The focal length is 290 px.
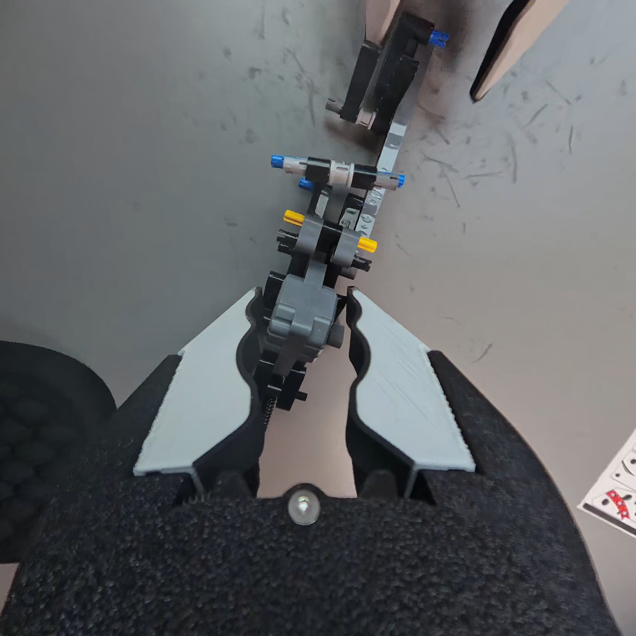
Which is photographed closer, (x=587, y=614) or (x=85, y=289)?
(x=587, y=614)

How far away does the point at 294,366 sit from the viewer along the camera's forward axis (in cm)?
13.6

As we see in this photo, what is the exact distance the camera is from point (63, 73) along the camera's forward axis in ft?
0.435

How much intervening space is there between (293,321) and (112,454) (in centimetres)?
6.6

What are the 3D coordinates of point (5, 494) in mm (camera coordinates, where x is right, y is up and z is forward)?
(-165, -93, 147)

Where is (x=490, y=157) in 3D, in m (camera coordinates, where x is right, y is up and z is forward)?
(0.093, 0.087, 0.162)

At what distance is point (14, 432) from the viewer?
0.142m

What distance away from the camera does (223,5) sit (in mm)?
135

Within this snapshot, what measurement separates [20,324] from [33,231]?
5.1 centimetres

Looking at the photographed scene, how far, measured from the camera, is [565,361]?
0.191 m

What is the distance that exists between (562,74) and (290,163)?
0.158 m

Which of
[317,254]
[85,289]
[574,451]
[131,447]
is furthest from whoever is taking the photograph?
[574,451]

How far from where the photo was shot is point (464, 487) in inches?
2.34

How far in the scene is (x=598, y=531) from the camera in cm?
22.0

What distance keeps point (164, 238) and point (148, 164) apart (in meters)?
0.036

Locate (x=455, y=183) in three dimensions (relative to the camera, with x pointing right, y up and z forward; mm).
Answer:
(75, 74, 162)

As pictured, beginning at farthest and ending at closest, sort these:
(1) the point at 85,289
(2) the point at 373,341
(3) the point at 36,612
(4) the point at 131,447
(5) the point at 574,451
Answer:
1. (5) the point at 574,451
2. (1) the point at 85,289
3. (2) the point at 373,341
4. (4) the point at 131,447
5. (3) the point at 36,612

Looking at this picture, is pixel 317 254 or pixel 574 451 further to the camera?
pixel 574 451

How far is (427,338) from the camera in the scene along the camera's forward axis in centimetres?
17.8

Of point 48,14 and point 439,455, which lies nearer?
point 439,455

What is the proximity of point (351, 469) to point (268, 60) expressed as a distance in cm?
23.3

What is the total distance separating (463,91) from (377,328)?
0.461 feet

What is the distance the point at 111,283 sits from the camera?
0.152 m
